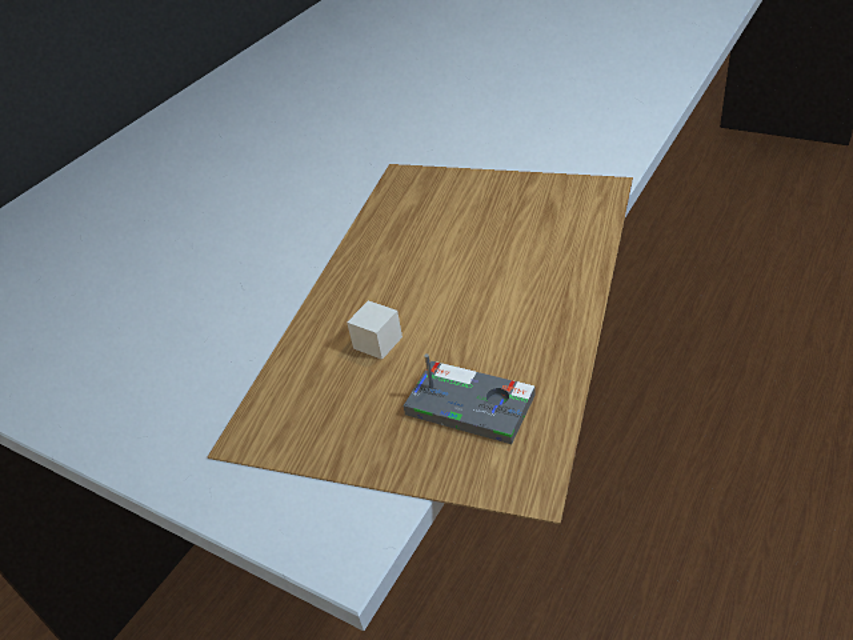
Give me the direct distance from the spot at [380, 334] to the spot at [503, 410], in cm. 16 centimeters.
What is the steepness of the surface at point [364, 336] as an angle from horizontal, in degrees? 89°.
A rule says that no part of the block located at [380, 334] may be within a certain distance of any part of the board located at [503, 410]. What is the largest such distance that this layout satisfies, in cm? 6 centimeters.
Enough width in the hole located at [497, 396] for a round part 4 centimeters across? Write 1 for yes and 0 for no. 0
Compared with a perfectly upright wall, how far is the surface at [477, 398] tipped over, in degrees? 90°.
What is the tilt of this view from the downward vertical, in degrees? 49°.
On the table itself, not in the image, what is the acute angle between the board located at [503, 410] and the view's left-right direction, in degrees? 25°.
